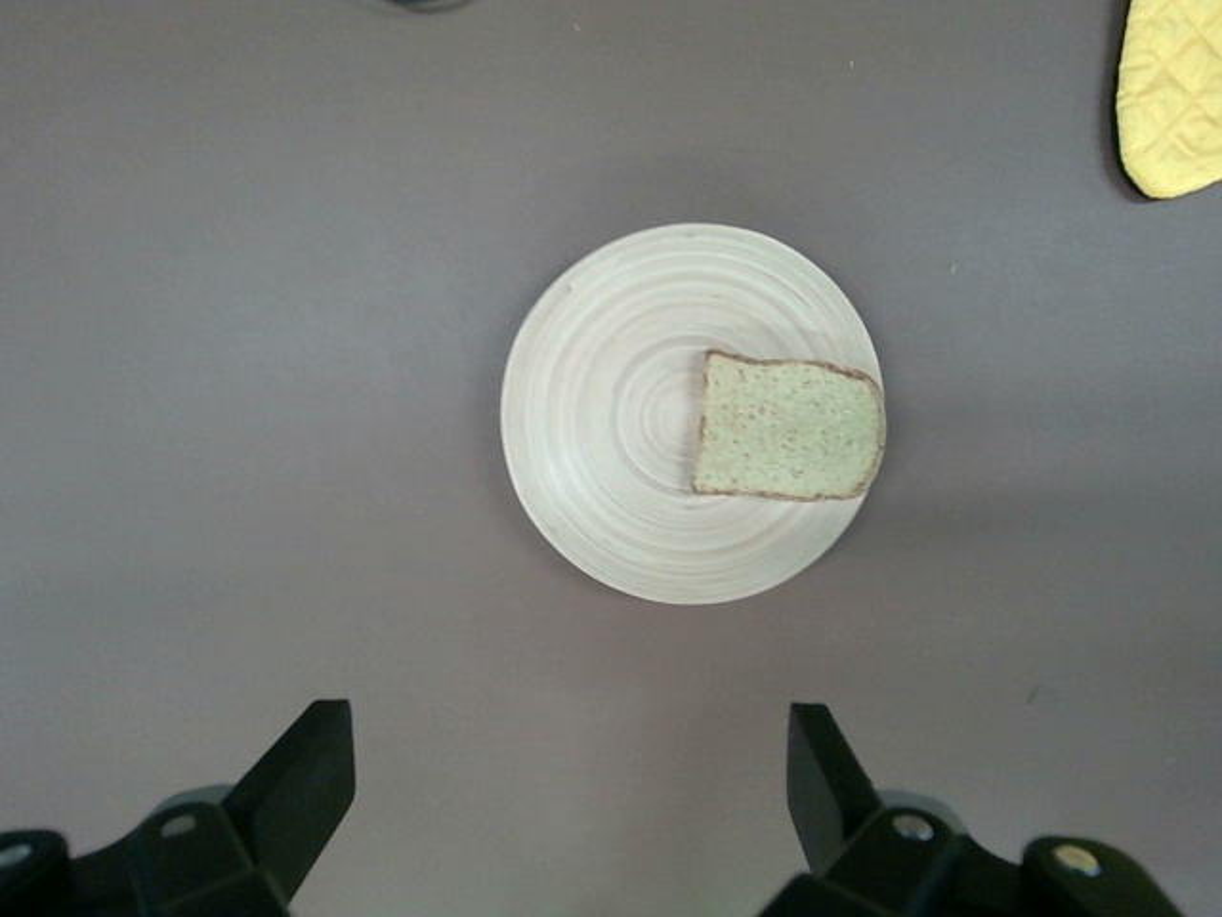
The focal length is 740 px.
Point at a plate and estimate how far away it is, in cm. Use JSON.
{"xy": [604, 371], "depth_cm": 60.5}
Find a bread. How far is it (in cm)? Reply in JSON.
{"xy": [791, 428], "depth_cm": 57.8}
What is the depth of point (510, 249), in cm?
60.7
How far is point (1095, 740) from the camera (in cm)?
65.3
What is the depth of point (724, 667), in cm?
65.4
